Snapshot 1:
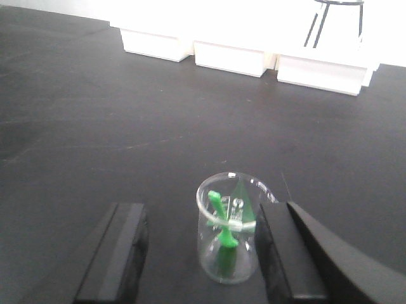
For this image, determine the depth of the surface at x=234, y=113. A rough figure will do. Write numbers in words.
four hundred forty millimetres
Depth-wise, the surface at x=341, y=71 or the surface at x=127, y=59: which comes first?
the surface at x=341, y=71
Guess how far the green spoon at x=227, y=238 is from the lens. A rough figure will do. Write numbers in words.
two hundred seven millimetres
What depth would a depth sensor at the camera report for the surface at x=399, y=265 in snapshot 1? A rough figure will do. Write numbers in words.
two hundred thirty-eight millimetres
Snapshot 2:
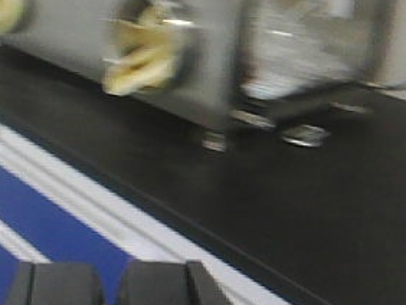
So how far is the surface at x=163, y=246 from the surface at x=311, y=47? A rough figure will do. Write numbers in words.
three hundred ninety-nine millimetres
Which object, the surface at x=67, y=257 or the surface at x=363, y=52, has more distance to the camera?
the surface at x=363, y=52
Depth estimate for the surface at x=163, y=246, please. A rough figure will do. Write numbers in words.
eight hundred thirteen millimetres
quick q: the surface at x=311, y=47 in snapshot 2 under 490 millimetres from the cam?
no
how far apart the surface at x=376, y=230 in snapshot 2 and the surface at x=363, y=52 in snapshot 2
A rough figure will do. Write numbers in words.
four hundred seventy-four millimetres
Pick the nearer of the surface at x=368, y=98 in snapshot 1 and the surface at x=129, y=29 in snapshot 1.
the surface at x=368, y=98 in snapshot 1
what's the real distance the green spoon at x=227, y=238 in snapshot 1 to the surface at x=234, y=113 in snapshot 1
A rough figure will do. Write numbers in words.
two hundred fifty-seven millimetres
